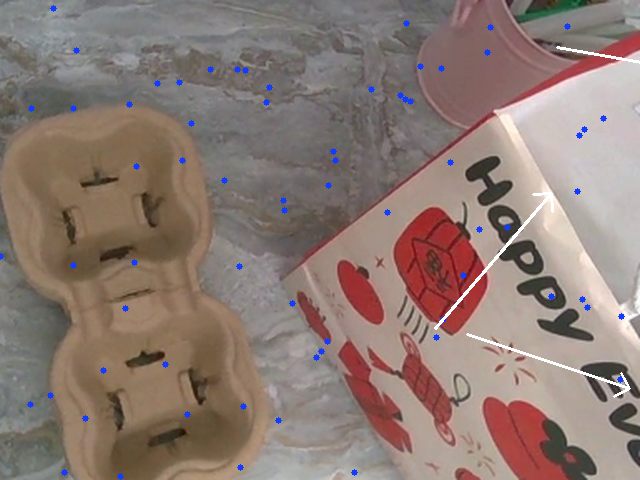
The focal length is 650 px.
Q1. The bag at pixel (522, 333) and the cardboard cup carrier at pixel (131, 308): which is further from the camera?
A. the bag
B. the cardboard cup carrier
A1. B.

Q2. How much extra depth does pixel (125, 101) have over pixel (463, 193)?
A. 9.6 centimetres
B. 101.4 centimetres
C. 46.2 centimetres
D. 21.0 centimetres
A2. D.

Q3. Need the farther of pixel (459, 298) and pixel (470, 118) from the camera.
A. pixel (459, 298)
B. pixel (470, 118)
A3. B.

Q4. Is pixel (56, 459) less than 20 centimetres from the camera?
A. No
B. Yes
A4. A.

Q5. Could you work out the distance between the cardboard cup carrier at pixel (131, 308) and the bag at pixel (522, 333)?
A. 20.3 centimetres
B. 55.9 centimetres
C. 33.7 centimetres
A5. A.

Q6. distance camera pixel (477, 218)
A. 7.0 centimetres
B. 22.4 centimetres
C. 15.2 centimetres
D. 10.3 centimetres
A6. B.

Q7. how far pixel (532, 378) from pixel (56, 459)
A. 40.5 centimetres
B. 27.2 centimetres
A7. B.

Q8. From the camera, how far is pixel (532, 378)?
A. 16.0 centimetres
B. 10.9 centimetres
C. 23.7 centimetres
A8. C.

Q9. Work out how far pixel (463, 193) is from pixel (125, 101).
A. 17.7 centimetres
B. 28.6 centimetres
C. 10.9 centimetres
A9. B.

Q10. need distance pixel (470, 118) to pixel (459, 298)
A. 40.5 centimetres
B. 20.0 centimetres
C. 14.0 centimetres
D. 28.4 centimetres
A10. D.

